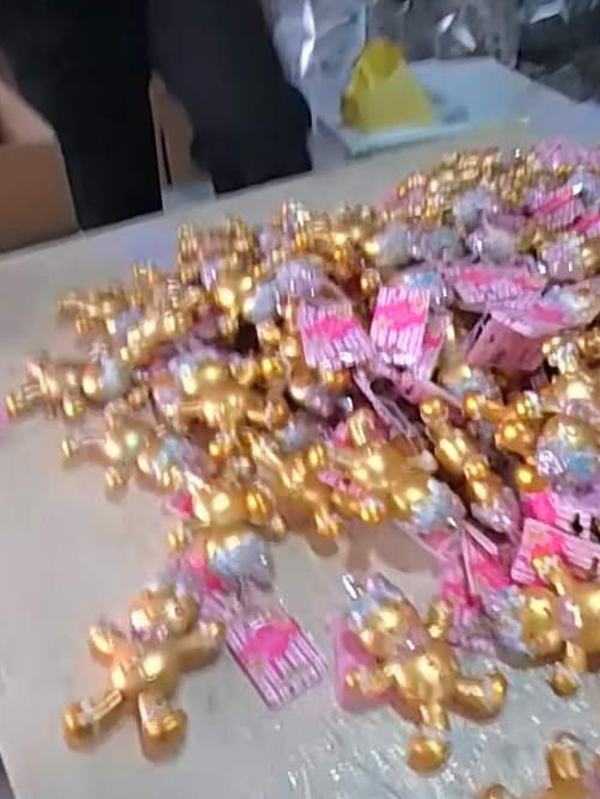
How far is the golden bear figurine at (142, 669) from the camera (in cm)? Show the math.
Edges: (160, 582), (90, 744)
True size ≈ 11.2 cm
Size in the image = √((160 − 90)² + (744 − 582)²) = 176 px
Focal length ≈ 670 px
Depth = focal length × true size ÷ size in the image = 670 × 11.2 ÷ 176 = 42.6 cm
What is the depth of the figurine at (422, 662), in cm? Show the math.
Edges: (346, 578), (483, 721)
True size ≈ 12.6 cm
Size in the image = √((483 − 346)² + (721 − 578)²) = 198 px
Depth = focal length × true size ÷ size in the image = 670 × 12.6 ÷ 198 = 42.6 cm
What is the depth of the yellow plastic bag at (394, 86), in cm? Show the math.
Edges: (340, 113), (436, 113)
True size ≈ 17.5 cm
Size in the image = 436 − 340 = 96 px
Depth = focal length × true size ÷ size in the image = 670 × 17.5 ÷ 96 = 122.1 cm
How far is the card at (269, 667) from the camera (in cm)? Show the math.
Edges: (237, 620), (290, 702)
True size ≈ 6.4 cm
Size in the image = √((290 − 237)² + (702 − 620)²) = 98 px
Depth = focal length × true size ÷ size in the image = 670 × 6.4 ÷ 98 = 43.8 cm
